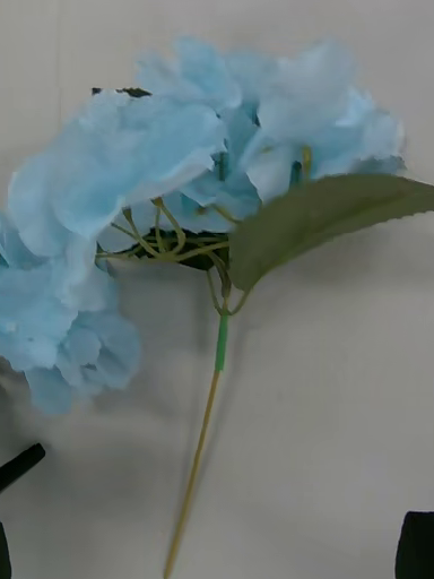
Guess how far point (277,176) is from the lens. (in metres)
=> Roughly 0.17 metres from the viewpoint.
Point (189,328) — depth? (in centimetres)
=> Maybe 24 centimetres.
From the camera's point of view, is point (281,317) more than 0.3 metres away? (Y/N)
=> N
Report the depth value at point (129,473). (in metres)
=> About 0.26 metres from the camera.
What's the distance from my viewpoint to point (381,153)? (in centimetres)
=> I'd say 18 centimetres.
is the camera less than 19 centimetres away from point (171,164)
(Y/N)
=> Y
